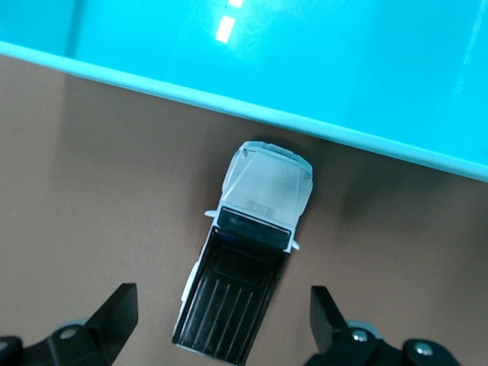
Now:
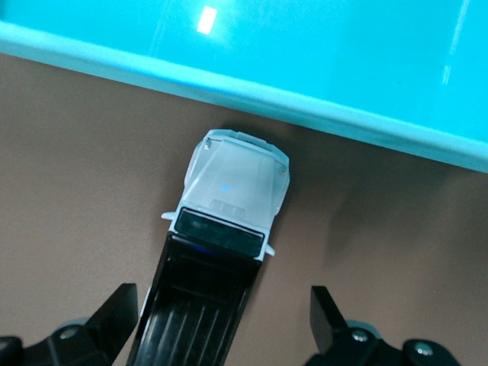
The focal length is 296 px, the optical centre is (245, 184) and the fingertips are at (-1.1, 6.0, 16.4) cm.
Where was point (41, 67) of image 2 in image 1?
[103, 86]
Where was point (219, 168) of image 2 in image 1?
[253, 174]
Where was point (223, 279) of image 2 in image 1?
[257, 266]
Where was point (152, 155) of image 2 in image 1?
[192, 160]
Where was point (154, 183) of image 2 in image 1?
[193, 184]
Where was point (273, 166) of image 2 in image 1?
[299, 174]
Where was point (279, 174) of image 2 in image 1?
[304, 181]
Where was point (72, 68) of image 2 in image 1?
[128, 88]
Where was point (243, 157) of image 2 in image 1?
[274, 165]
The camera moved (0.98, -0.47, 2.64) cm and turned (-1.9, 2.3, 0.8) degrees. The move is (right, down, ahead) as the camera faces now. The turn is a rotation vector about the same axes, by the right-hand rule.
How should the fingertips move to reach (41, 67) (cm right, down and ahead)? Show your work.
Same point in image 1: (103, 86)
Lens distortion: small
Without the rotation = (103, 86) rotated by (1.9, -2.3, -0.8) degrees = (85, 75)
Parallax in x = 85 - 41 = 44 px
Pixels from centre = 85 - 245 = -160 px
Depth = (focal length * move right - pixels from centre * move ahead) / parallax = (296 * 0.98 - (-160) * 2.64) / 44 = (290.08 - (-422.4)) / 44 = 712.48 / 44 = 16.2 cm
Right of the camera ≈ -11.3 cm
Down from the camera ≈ -6.5 cm
From the fingertips = (right, down, depth) - fingertips = (-11.3, -6.5, 16.2) - (-1.1, 6.0, 16.4) = (-10.2, -12.5, -0.2) cm
Would the fingertips close on that exact spot? no
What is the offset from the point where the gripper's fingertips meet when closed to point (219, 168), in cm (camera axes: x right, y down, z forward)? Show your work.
Same point in image 1: (253, 174)
Lens distortion: small
Without the rotation = (253, 174) rotated by (1.9, -2.3, -0.8) degrees = (241, 164)
Parallax in x = 241 - 219 = 22 px
Pixels from centre = 241 - 245 = -4 px
Depth = (focal length * move right - pixels from centre * move ahead) / parallax = (296 * 0.98 - (-4) * 2.64) / 22 = (290.08 - (-10.56)) / 22 = 300.64 / 22 = 13.7 cm
Right of the camera = (x - centre x) * depth / focal length = (219 - 245) * 13.7 / 296 = -1.2 cm
Down from the camera = (y - centre y) * depth / focal length = (168 - 184) * 13.7 / 296 = -0.7 cm
From the fingertips = (right, down, depth) - fingertips = (-1.2, -0.7, 13.7) - (-1.1, 6.0, 16.4) = (-0.1, -6.7, -2.7) cm
Would the fingertips close on that exact spot? no
